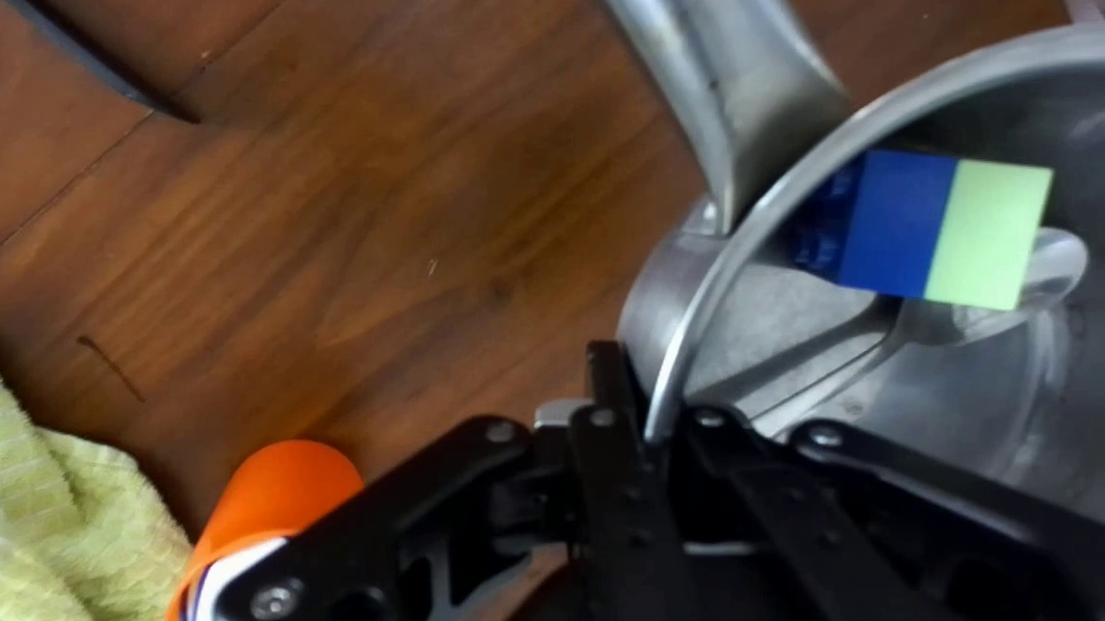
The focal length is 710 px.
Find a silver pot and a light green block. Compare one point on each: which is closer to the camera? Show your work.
Silver pot: pixel (991, 402), depth ~ 18.8 cm
Light green block: pixel (1000, 192), depth ~ 12.8 cm
Comparison: 12.8 < 18.8
Closer: light green block
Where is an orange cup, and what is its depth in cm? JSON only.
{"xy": [296, 479], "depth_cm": 26.9}
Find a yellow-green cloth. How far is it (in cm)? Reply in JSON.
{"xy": [39, 494], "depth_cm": 26.8}
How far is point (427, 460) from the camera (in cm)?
11.4
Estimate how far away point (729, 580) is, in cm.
9.1
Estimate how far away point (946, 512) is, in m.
0.102
